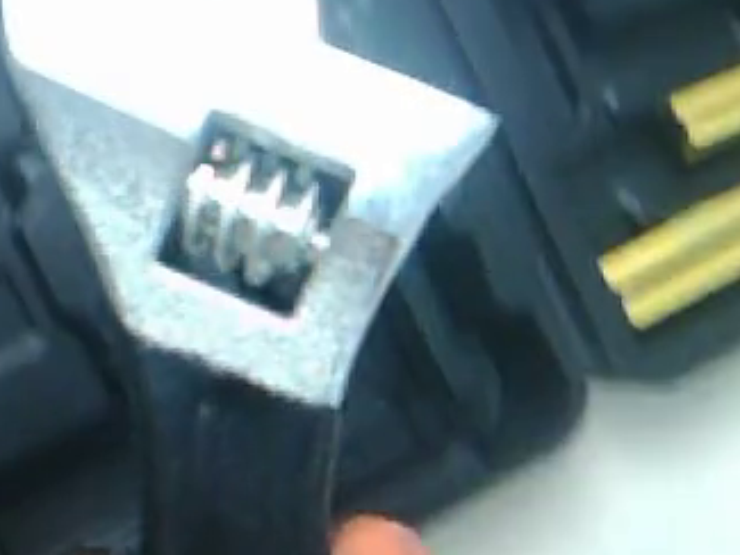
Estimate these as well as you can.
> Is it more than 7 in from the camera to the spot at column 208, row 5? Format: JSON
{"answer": false}
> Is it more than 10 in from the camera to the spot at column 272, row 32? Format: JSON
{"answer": false}
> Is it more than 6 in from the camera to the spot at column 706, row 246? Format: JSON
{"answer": true}
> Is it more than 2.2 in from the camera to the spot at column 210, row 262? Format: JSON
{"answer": true}
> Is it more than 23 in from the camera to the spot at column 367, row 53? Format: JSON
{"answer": false}
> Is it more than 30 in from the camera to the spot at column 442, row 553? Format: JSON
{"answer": false}
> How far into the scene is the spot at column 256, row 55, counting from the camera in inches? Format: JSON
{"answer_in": 4.4}
